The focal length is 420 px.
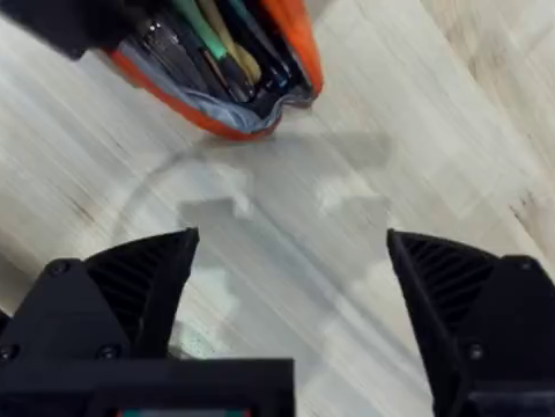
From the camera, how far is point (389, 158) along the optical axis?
0.387 metres

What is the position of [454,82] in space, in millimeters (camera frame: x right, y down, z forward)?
(161, -114, 379)

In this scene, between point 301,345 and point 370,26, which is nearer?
point 370,26

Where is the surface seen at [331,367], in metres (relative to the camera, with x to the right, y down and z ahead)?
(0.054, 0.161, 0.428)

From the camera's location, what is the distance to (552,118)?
0.398 meters

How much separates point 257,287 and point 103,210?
15.3 centimetres

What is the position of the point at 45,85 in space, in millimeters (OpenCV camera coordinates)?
(-185, -99, 341)

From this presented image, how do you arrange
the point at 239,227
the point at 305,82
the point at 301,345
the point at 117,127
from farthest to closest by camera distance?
1. the point at 301,345
2. the point at 239,227
3. the point at 117,127
4. the point at 305,82

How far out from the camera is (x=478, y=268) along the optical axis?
14.2 centimetres

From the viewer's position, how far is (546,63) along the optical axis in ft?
1.263

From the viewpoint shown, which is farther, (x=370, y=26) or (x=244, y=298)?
(x=244, y=298)

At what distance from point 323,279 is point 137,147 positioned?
0.207m

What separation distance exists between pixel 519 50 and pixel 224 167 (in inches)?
11.40

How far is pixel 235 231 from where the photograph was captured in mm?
386

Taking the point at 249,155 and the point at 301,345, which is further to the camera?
the point at 301,345

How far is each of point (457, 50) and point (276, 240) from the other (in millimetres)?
236

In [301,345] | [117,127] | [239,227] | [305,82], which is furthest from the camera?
[301,345]

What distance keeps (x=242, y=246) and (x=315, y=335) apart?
117 millimetres

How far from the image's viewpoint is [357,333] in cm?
42.3

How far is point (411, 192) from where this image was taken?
39.7 cm

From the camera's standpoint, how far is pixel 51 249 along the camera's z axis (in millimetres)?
371

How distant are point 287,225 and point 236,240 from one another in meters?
0.049

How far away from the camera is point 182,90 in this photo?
12.66 inches
